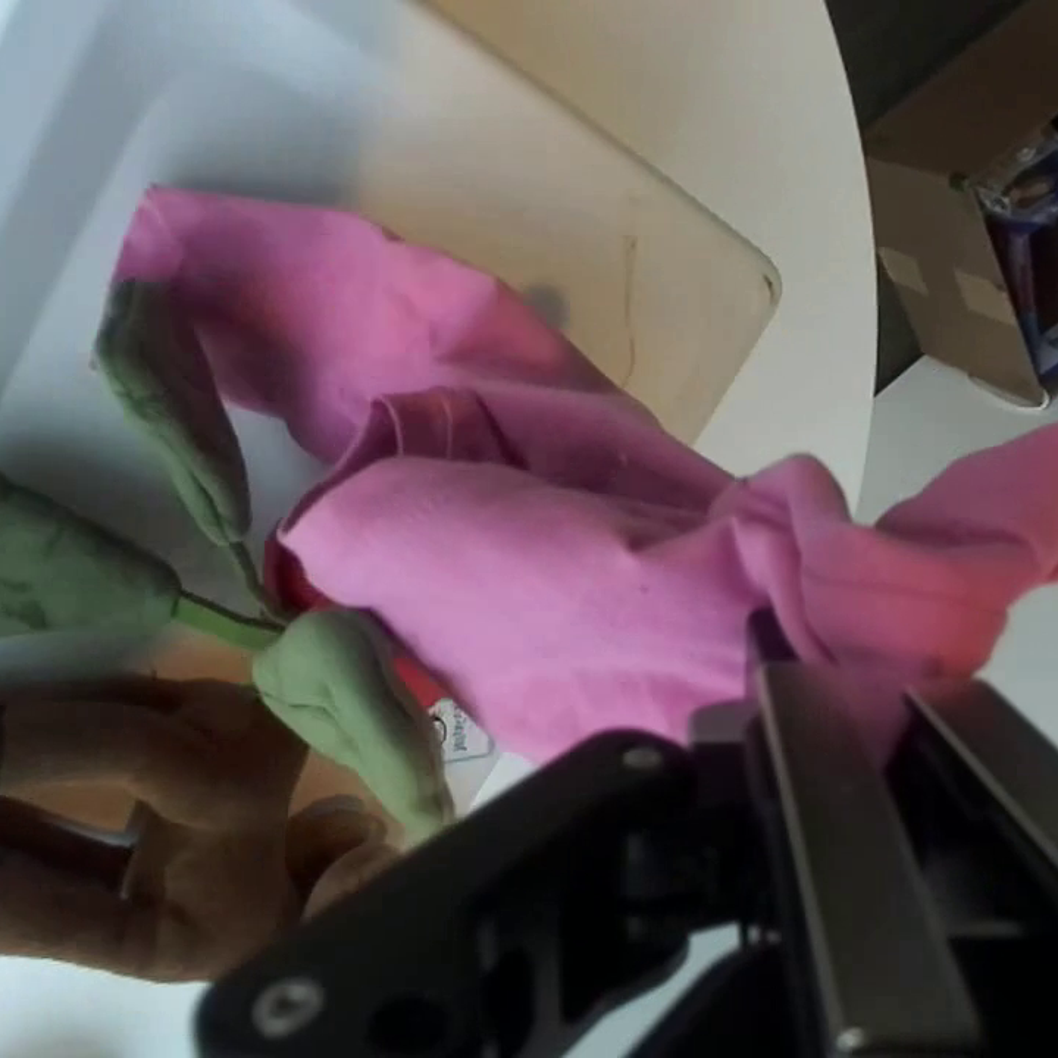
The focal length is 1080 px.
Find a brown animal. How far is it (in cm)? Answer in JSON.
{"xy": [163, 908], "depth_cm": 37.3}
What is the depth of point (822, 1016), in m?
0.075
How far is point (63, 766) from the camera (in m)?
0.332
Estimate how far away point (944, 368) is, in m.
1.694
